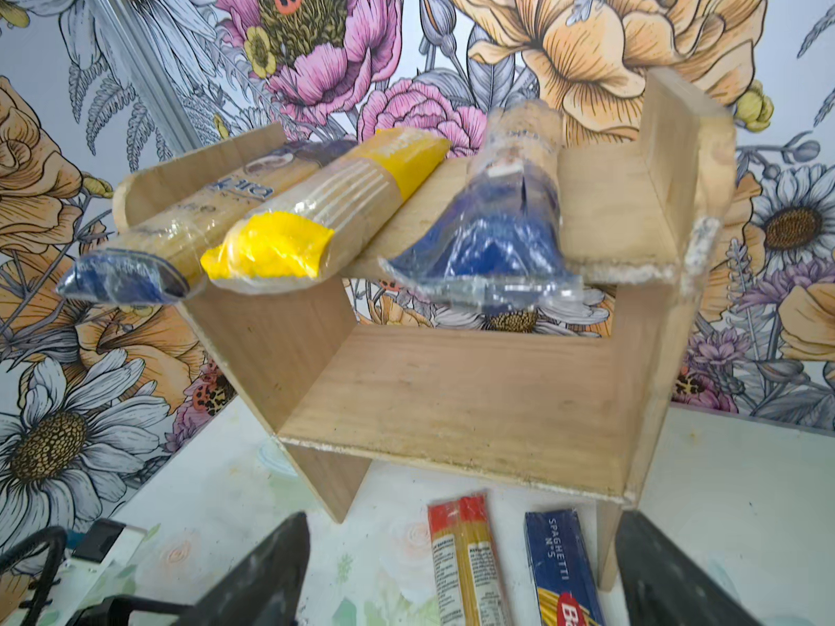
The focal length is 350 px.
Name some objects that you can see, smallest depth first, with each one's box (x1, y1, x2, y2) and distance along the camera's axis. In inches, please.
1. blue pasta bag: [381, 101, 582, 314]; 5.8 in
2. yellow pasta bag: [201, 127, 451, 294]; 7.1 in
3. wooden shelf: [341, 143, 681, 282]; 8.4 in
4. wooden shelf: [278, 326, 633, 498]; 15.1 in
5. blue spaghetti box: [526, 509, 605, 626]; 15.9 in
6. red and yellow spaghetti package: [428, 493, 511, 626]; 16.8 in

